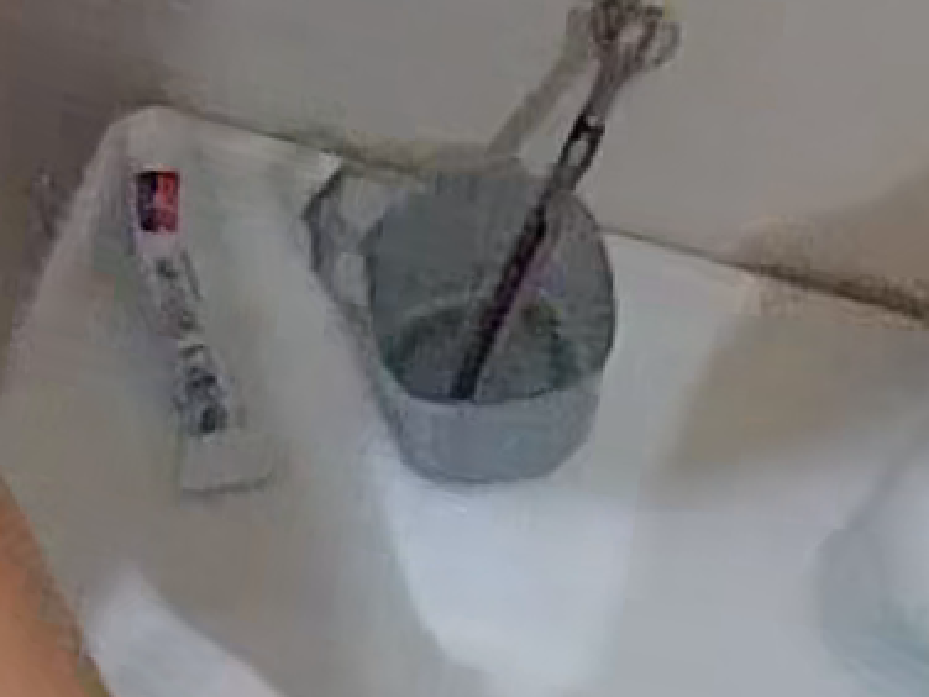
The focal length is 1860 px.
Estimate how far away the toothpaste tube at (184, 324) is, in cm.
66.4
